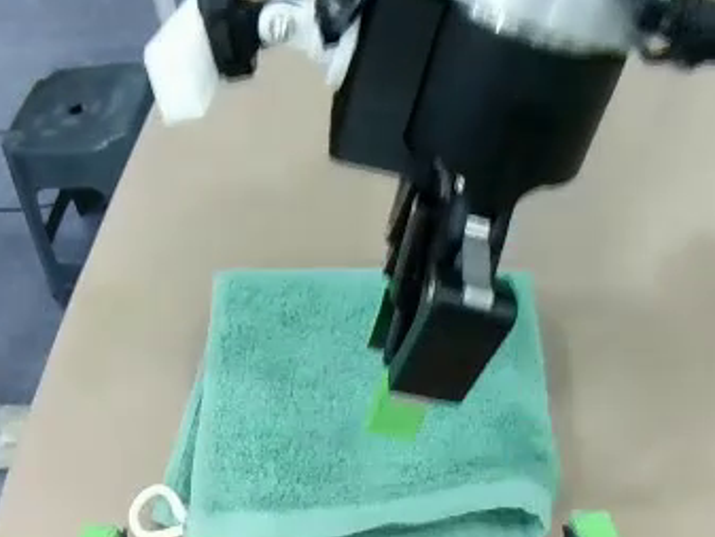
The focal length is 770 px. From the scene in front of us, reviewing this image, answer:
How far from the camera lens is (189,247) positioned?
1.635 ft

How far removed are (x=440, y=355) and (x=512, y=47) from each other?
0.098m

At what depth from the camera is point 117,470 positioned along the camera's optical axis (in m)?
0.395

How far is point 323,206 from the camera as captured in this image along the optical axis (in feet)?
1.677

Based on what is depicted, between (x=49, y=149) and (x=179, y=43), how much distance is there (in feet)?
3.914

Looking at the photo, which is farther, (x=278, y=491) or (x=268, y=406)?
(x=268, y=406)

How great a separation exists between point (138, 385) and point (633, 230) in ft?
1.065

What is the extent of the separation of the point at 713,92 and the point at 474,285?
1.481 feet

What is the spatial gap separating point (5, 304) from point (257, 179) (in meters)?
1.347

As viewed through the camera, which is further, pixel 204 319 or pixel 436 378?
pixel 204 319

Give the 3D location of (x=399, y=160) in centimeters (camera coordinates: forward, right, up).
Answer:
(25.2, 1.4, 3.6)

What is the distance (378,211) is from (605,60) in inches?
11.39

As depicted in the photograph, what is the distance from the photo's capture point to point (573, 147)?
241 mm

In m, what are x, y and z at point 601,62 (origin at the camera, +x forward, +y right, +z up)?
(0.222, 0.074, 0.064)

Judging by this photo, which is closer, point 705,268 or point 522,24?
point 522,24

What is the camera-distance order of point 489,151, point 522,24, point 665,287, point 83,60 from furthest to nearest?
point 83,60, point 665,287, point 489,151, point 522,24

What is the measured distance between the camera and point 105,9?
8.081ft

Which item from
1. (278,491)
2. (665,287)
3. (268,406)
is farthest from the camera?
(665,287)

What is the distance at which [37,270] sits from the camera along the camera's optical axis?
170.9cm

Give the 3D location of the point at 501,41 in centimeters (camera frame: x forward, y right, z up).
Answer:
(21.6, 4.2, 6.7)

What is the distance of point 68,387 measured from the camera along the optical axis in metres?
0.433

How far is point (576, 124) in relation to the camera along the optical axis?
23.5 cm

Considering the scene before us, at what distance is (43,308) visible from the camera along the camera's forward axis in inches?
64.40
